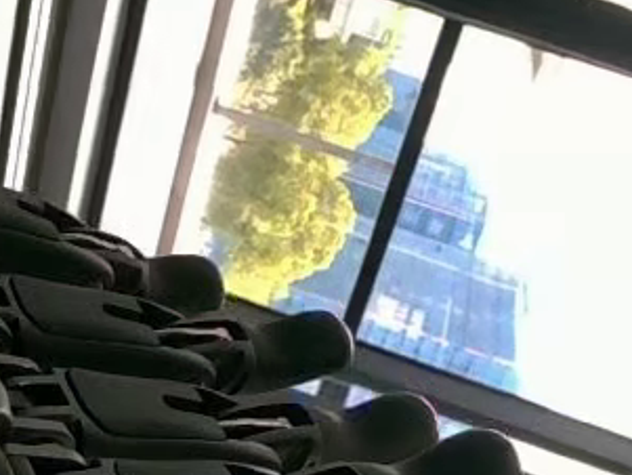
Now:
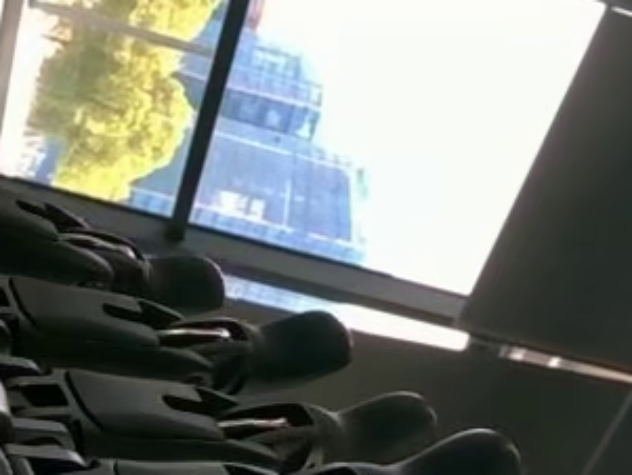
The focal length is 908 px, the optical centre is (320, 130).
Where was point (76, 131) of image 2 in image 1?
[243, 228]
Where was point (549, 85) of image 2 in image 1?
out of view
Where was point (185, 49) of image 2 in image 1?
[356, 158]
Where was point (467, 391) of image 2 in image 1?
out of view
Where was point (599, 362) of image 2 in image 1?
out of view
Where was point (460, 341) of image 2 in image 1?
out of view
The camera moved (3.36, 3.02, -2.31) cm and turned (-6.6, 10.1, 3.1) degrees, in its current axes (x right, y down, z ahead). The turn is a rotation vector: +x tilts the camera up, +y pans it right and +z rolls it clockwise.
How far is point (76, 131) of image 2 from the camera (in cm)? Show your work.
Same point in image 1: (243, 228)
Lens distortion: small
Corrected for the turn = (243, 228) rotated by (6.6, -10.1, -3.1) degrees = (81, 133)
Disparity in x = 81 - 76 = 5 px, too small to triangulate
Depth by eye ~ 282.9 cm
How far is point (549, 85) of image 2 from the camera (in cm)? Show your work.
Same point in image 1: out of view, so can't triangulate
Depth by eye ~ 273.5 cm
